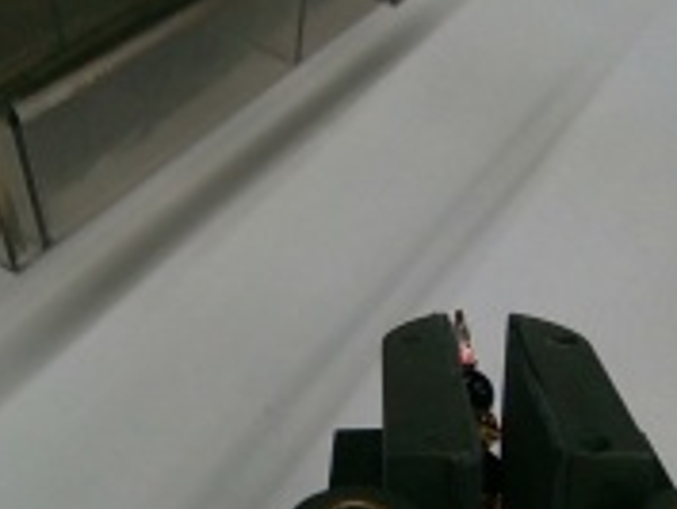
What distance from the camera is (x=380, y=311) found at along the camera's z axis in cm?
22.8

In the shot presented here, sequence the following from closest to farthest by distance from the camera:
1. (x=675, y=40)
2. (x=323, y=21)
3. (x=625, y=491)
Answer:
(x=625, y=491), (x=323, y=21), (x=675, y=40)

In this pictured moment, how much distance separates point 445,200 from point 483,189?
1.4 centimetres

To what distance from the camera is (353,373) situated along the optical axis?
21.3 cm

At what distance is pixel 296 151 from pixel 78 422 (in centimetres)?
11.5

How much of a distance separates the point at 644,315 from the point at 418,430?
0.564ft

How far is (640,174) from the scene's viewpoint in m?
0.276

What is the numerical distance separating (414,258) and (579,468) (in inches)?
6.72

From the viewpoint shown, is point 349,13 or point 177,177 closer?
point 349,13

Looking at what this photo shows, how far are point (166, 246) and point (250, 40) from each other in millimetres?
90

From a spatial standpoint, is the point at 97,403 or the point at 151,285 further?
the point at 151,285

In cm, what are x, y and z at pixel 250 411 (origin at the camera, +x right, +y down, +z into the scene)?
(-2.1, 3.9, 20.4)

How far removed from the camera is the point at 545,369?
8.9 centimetres

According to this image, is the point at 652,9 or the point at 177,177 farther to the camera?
the point at 652,9

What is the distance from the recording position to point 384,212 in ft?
0.839

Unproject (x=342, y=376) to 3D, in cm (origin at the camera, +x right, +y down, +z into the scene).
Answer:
(0.1, 3.2, 21.2)

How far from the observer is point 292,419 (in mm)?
202

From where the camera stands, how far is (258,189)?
260mm

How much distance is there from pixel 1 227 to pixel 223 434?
81mm

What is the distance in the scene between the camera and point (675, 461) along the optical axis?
0.199 metres

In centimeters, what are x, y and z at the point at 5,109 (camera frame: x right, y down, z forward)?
(-4.7, -2.0, 12.4)

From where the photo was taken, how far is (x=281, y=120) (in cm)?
28.4

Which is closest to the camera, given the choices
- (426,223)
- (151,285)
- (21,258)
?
(21,258)
